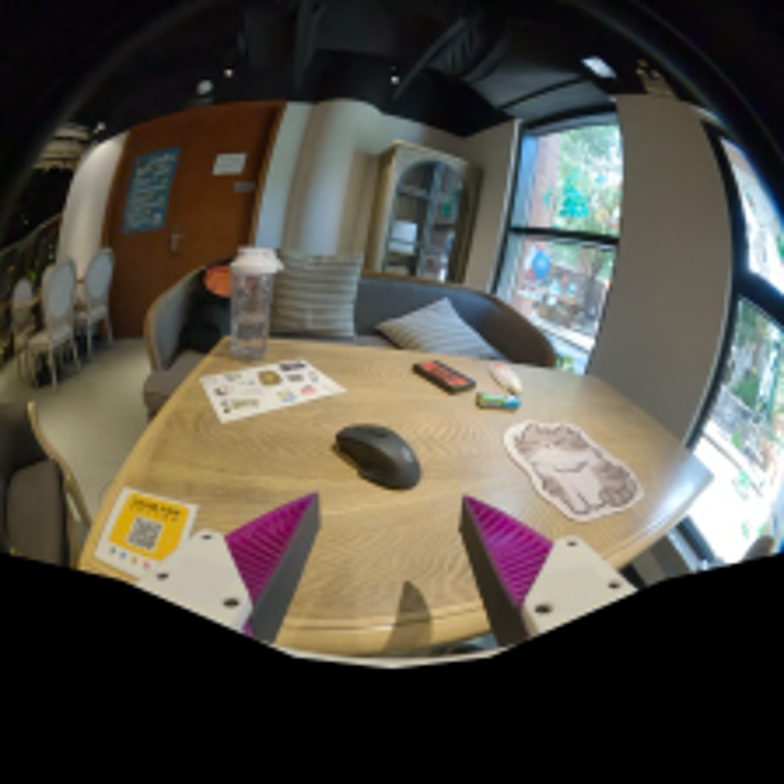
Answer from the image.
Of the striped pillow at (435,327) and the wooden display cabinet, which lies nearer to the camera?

the striped pillow

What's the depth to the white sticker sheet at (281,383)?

about 51.2 cm

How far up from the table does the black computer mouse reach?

about 3.8 cm

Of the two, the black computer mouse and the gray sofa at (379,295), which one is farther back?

the gray sofa

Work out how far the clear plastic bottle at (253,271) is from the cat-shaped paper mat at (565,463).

about 62.0 cm

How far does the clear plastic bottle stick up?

about 21.0 cm

